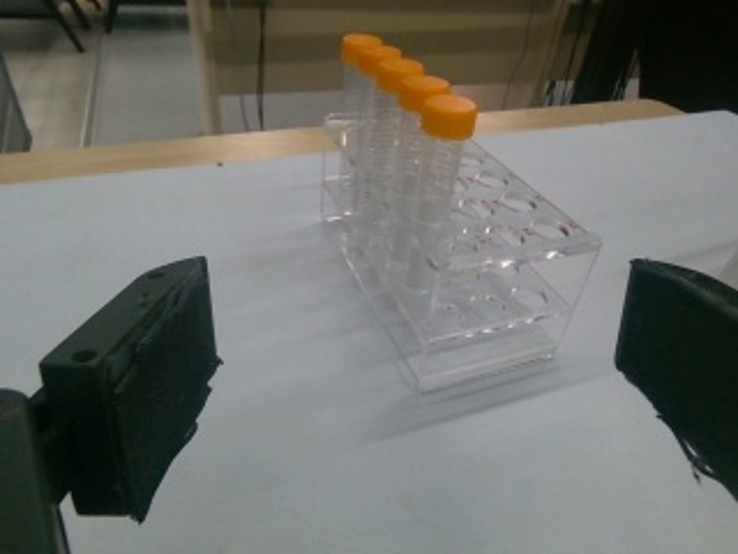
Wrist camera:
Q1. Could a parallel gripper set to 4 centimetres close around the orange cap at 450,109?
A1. yes

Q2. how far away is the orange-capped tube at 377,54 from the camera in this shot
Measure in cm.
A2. 24.1

